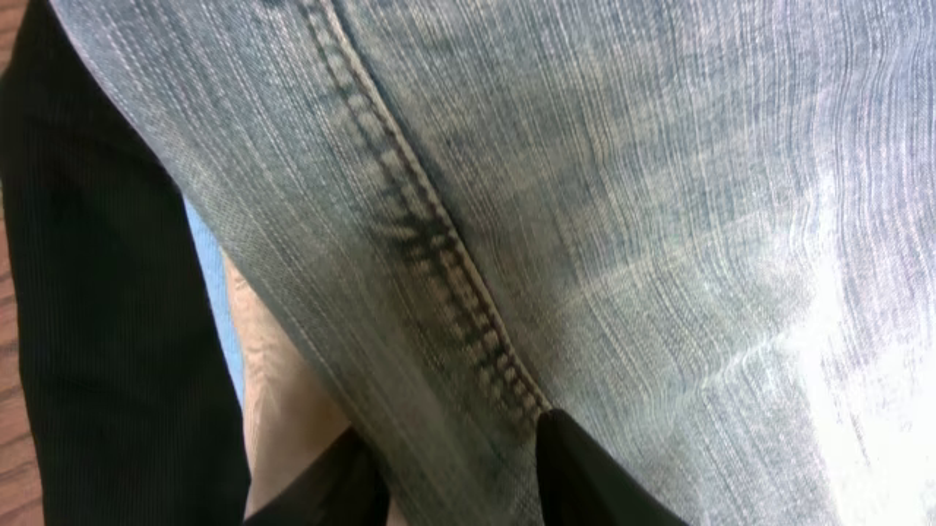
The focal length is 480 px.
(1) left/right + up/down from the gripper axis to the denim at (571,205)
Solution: 21 mm right, then 43 mm up
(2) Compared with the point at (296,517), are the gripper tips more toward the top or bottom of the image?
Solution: top
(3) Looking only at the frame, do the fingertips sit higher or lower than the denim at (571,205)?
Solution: lower
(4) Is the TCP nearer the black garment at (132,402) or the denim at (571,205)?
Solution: the denim
